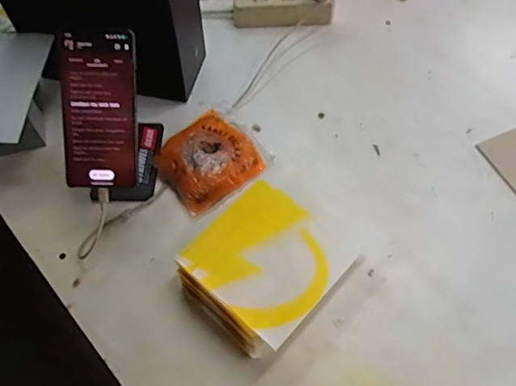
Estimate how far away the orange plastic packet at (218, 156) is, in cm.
60.0
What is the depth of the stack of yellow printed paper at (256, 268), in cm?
50.3
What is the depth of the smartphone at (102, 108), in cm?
48.9
